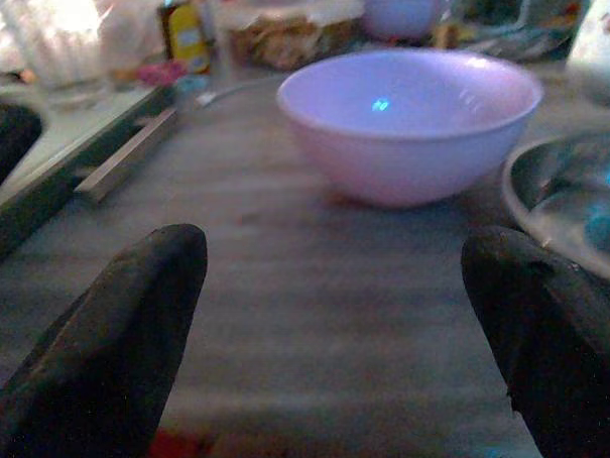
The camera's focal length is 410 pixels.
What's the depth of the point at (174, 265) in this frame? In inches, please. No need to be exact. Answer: 3 inches or so.
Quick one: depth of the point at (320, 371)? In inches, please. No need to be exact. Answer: Close to 6 inches.
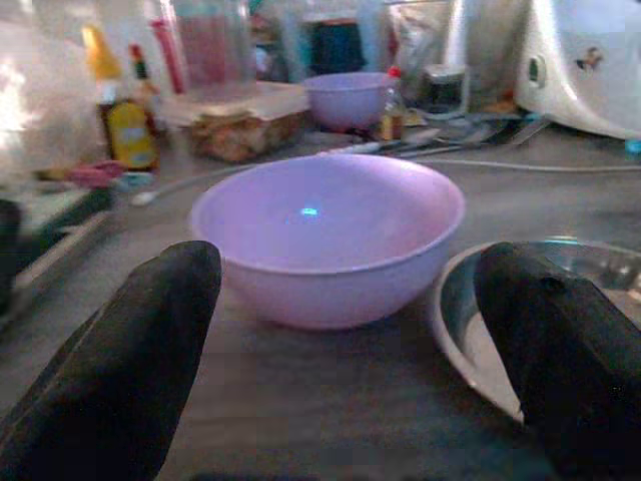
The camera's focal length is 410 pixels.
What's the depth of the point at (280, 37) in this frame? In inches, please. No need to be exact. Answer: 23 inches or so.
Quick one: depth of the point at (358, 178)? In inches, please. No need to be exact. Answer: Close to 10 inches.
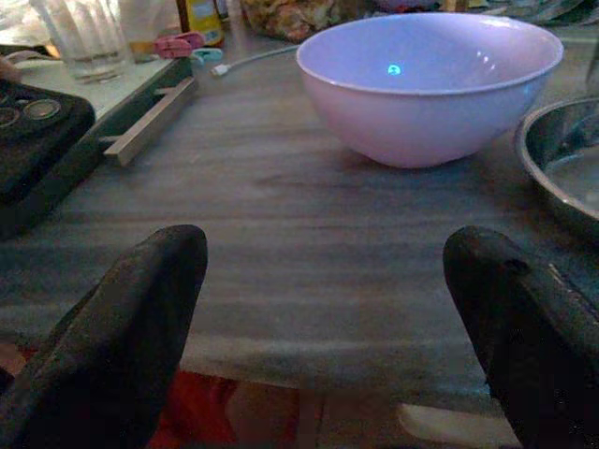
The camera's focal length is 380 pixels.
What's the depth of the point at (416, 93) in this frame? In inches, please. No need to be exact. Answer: 6 inches or so.
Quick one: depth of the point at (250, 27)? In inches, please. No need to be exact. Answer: Close to 19 inches.
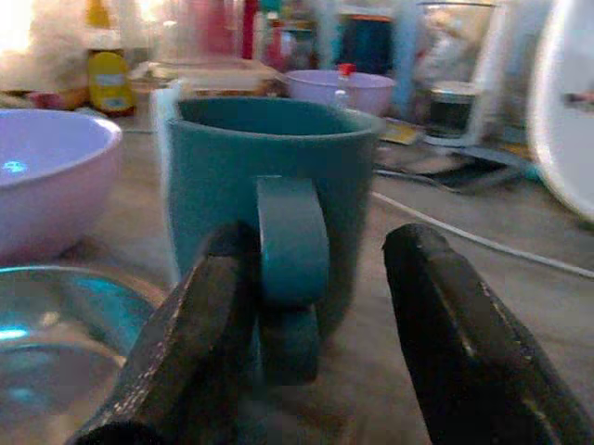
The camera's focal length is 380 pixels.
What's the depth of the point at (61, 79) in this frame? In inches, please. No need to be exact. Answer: 18 inches or so.
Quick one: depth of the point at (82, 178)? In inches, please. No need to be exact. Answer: Close to 7 inches.
